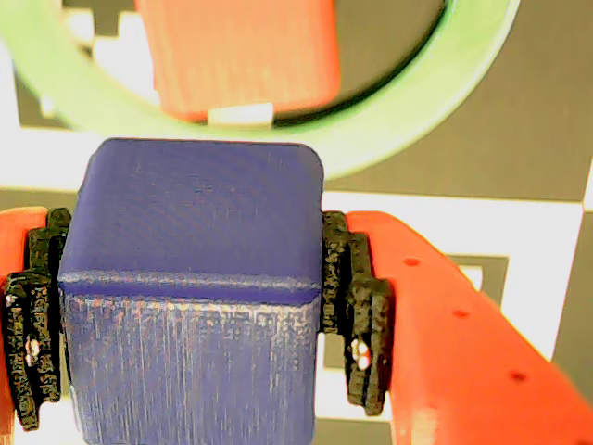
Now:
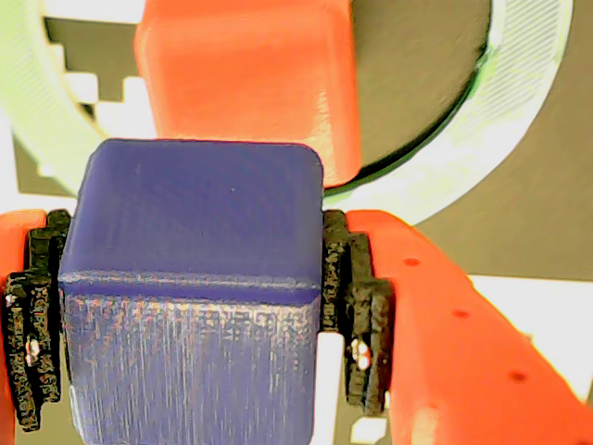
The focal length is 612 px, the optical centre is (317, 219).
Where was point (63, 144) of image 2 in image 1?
[63, 80]
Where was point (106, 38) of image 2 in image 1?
out of view
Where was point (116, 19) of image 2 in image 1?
out of view
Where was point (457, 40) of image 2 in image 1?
out of view
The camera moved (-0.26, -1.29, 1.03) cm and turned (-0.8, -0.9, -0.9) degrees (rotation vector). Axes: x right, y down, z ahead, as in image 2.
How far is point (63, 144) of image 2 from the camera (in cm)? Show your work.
Same point in image 1: (63, 80)
Lens distortion: too large to triangulate
Depth by eye ≈ 8.1 cm
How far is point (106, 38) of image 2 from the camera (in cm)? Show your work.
Same point in image 1: out of view, so can't triangulate
Depth by eye ≈ 7.5 cm
